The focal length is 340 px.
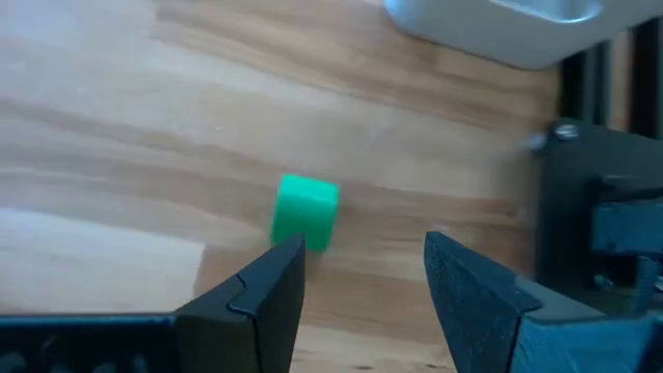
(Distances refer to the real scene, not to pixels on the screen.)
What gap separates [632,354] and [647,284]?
0.175 metres

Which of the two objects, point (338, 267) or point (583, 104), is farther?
point (583, 104)

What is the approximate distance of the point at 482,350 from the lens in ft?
0.238

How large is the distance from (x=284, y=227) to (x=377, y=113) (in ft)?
0.296

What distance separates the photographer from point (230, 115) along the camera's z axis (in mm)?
191

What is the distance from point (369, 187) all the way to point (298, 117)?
2.29 inches

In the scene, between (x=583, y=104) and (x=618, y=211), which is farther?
(x=583, y=104)

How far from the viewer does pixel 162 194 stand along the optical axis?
0.180 meters

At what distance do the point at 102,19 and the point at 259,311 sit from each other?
8.24 inches

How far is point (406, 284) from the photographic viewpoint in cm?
19.5

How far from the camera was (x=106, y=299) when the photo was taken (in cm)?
16.9

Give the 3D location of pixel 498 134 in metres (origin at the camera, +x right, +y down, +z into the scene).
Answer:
(0.104, -0.034, 0.217)

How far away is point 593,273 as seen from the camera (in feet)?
0.594

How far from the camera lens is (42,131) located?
175 millimetres

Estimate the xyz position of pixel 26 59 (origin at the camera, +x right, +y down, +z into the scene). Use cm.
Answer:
(-16.7, -6.8, 17.8)

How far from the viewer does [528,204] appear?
214 mm

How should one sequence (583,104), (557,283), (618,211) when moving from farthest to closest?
(583,104), (557,283), (618,211)

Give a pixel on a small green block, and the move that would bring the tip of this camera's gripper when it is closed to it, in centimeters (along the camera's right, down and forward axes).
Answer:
(306,211), offset (-2.7, -0.6, 6.2)
